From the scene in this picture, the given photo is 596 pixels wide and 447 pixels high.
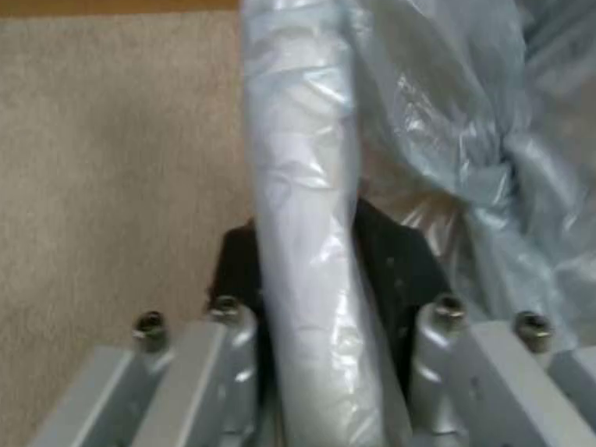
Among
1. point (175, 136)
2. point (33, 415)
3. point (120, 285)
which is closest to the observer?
point (33, 415)

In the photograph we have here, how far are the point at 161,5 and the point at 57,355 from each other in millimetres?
265

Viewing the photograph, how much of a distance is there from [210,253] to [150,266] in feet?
0.167

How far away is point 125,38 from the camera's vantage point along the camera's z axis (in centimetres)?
36.6

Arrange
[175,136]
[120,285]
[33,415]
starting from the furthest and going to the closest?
[175,136], [120,285], [33,415]

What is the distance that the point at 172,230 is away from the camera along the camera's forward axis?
0.332m

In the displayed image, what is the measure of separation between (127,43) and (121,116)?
0.205 feet

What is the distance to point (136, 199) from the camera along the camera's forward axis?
330 millimetres

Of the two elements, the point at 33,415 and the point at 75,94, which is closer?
the point at 33,415

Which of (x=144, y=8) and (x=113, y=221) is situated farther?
(x=144, y=8)

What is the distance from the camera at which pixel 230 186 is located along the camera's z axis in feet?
1.172

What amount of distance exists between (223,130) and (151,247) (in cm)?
10.9

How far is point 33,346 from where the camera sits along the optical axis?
27.7 cm

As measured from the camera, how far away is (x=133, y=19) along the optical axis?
1.227 feet

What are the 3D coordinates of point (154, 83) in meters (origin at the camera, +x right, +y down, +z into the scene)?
(-0.139, -0.102, 0.363)

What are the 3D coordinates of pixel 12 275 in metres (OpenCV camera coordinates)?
(-0.224, 0.031, 0.288)

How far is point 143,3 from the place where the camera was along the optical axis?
0.372 metres

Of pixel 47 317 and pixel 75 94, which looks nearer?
pixel 47 317

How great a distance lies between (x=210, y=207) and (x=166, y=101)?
0.299 ft

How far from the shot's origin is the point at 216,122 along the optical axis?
37.0 centimetres

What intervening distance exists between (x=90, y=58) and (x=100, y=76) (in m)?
0.018

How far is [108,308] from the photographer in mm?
298

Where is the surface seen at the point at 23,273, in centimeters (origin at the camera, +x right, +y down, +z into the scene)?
(-21.7, 3.0, 29.0)
